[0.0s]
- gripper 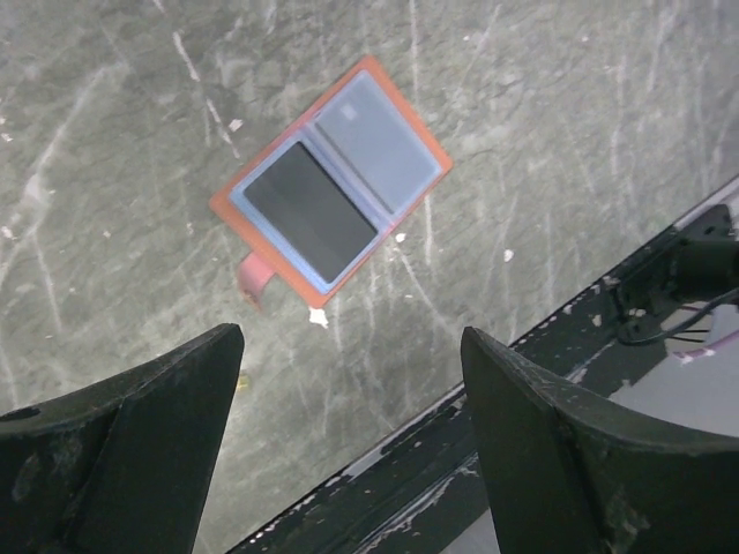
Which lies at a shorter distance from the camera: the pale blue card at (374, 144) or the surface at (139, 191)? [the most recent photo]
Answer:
The surface at (139, 191).
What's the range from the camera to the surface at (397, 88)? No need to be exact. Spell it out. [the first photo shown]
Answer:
Three hundred forty millimetres.
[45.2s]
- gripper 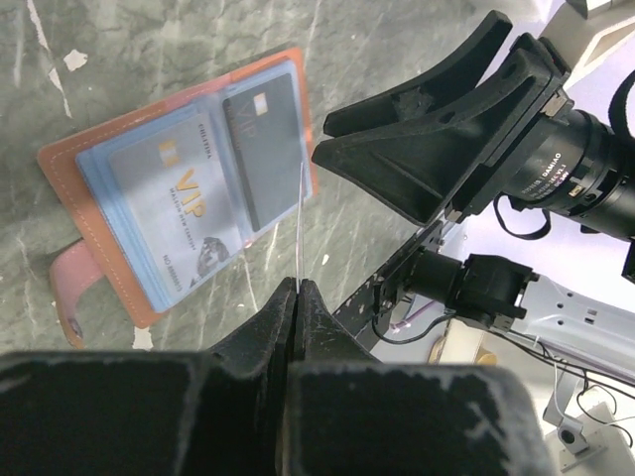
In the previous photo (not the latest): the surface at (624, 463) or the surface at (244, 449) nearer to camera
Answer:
The surface at (624, 463).
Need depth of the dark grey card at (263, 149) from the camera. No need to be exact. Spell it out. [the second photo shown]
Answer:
Two hundred thirty-four millimetres.
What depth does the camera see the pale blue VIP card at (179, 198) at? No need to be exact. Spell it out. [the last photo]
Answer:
One hundred ninety-four millimetres.
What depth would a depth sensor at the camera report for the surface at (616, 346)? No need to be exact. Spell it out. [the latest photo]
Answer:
Three hundred ninety-three millimetres.
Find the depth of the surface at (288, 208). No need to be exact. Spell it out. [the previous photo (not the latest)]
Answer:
Three hundred three millimetres.
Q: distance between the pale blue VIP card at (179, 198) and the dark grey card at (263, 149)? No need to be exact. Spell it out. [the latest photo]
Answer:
Sixty-four millimetres.
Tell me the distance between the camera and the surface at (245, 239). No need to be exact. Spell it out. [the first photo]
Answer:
Three hundred two millimetres.
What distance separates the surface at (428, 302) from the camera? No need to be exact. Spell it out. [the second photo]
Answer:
Six hundred forty-eight millimetres.
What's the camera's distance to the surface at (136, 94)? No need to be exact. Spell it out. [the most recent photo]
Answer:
One hundred seventy-one millimetres.
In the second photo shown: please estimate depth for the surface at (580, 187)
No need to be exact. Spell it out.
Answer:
Two hundred sixteen millimetres.
